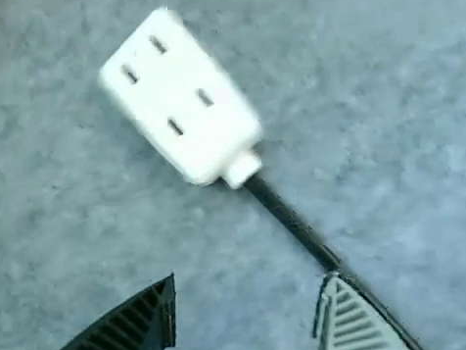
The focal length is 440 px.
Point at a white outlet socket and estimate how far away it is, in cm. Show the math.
Pixel: (180, 96)
Edges: (128, 38), (248, 177)
Size in the image = √((248 − 128)² + (177 − 38)²) = 184 px
True size ≈ 5.7 cm
Depth = focal length × true size / size in the image = 440 × 5.7 / 184 = 13.6 cm
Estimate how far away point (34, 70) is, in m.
0.167
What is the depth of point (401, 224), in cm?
13.7
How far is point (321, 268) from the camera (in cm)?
14.4
